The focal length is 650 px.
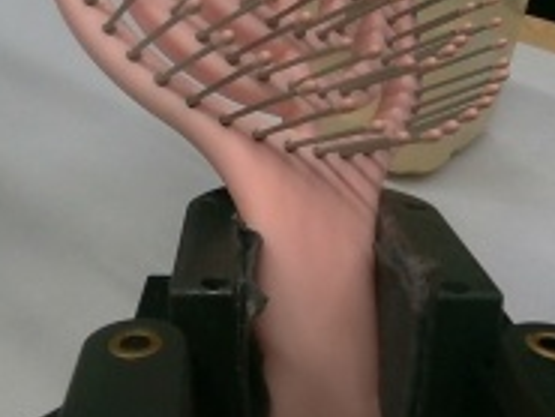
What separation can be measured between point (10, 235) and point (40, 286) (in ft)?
0.109

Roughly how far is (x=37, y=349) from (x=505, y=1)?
21.7 cm

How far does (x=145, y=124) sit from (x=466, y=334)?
0.900 feet

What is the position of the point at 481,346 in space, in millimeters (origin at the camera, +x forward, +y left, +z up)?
(68, -21, -14)

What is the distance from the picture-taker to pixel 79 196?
0.903 feet

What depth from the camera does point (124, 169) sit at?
0.957 ft

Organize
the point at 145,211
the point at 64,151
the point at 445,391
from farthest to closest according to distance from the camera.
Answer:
the point at 64,151 → the point at 145,211 → the point at 445,391

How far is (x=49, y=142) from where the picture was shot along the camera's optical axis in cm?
30.6

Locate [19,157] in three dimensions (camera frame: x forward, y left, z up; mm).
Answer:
(295, 119, 24)

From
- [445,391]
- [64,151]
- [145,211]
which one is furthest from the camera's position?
[64,151]

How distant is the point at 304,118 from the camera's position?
7.4 centimetres

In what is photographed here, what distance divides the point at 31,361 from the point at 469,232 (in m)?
0.174

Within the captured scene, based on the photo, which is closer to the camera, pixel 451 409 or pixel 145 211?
pixel 451 409

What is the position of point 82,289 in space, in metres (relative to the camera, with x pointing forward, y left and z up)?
(0.234, 0.071, -0.029)

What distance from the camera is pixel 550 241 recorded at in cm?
26.7

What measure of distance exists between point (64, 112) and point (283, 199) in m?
0.279

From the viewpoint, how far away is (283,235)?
74 mm

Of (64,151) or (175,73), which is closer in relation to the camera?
(175,73)

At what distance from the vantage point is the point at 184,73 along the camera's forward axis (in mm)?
74

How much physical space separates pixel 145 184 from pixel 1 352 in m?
0.099

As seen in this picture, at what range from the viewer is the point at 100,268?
0.243 metres

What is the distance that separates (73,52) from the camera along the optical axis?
0.377 meters
